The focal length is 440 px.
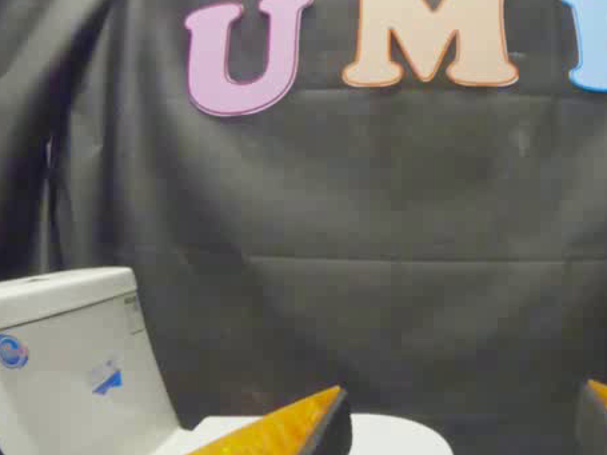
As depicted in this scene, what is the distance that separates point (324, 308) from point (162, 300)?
1.247 ft

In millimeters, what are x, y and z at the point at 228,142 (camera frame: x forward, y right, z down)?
(906, -166, -199)

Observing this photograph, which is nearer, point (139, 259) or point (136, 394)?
point (136, 394)

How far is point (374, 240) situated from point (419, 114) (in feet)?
0.991

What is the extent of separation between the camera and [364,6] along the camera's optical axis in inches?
32.81

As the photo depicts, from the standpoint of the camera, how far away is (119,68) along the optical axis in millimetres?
940

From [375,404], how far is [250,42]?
3.060 feet

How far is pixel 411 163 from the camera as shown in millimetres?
829

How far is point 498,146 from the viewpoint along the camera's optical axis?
0.794m

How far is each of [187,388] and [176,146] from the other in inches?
24.73

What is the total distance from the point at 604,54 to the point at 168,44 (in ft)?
3.311

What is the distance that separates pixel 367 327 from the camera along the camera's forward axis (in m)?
0.857

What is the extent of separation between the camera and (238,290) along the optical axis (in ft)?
3.027

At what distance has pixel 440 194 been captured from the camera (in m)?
0.819

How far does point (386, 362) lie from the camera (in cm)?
85.3

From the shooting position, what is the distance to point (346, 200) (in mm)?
856

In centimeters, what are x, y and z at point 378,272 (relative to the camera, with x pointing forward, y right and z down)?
(84.6, 14.4, 10.2)

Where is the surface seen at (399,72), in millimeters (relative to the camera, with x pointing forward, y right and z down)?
(826, 175, -361)

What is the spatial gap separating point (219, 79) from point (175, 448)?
821mm
